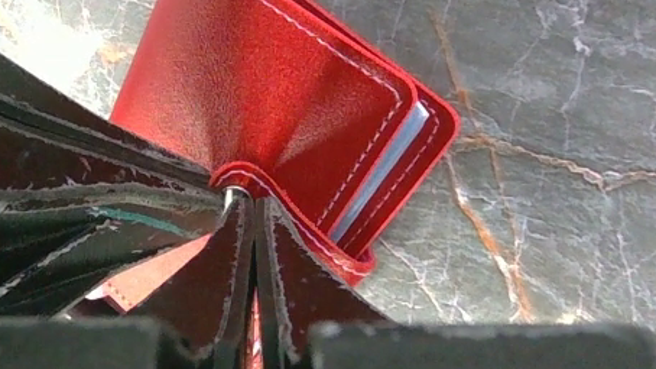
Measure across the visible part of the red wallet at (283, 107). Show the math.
Physical span ≈ 7.9 cm
Endpoints: (151, 17), (409, 193)
Apparent span = √((409 − 151)² + (193 − 17)²) = 312 px
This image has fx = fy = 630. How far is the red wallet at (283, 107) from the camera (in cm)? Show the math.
Depth = focal length × physical span ÷ apparent span = 630 × 7.9 ÷ 312 = 16.0 cm
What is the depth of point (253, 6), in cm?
14.7
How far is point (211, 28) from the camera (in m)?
0.154
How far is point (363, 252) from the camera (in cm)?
15.5
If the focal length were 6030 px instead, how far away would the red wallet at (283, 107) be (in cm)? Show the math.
Depth = focal length × physical span ÷ apparent span = 6030 × 7.9 ÷ 312 = 152.7 cm
